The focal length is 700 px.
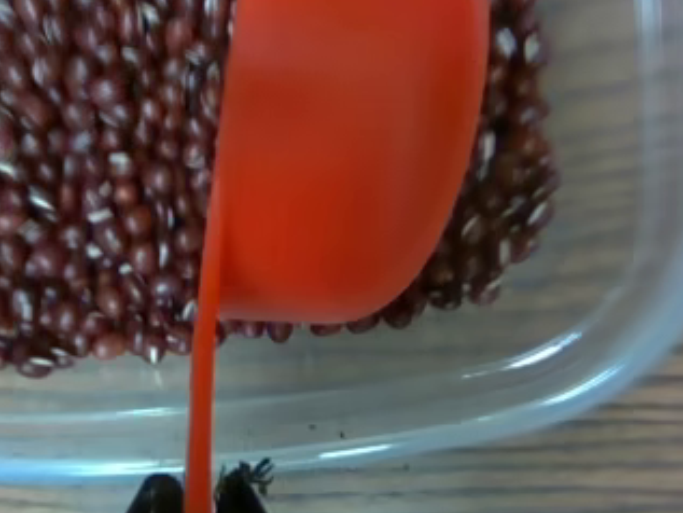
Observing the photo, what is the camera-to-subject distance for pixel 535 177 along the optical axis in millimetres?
150

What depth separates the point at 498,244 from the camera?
0.484 ft

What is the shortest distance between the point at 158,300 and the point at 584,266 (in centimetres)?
10.9

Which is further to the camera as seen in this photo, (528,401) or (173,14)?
(528,401)

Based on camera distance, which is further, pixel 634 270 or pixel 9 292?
pixel 634 270

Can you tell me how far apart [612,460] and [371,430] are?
63mm

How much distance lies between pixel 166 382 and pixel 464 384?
0.080m

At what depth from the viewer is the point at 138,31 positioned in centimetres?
13.2

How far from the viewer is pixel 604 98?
182mm

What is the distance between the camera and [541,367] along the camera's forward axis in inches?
7.61

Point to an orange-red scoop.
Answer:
(350, 113)

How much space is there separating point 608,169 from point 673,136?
0.053 feet

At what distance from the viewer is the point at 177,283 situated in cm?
14.2

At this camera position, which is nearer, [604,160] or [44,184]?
[44,184]

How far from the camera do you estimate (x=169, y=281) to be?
0.141m

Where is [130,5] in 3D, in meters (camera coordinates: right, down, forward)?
(-0.041, -0.049, 0.132)

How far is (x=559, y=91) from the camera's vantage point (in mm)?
181

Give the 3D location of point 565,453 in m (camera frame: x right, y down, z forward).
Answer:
(0.058, 0.052, 0.198)
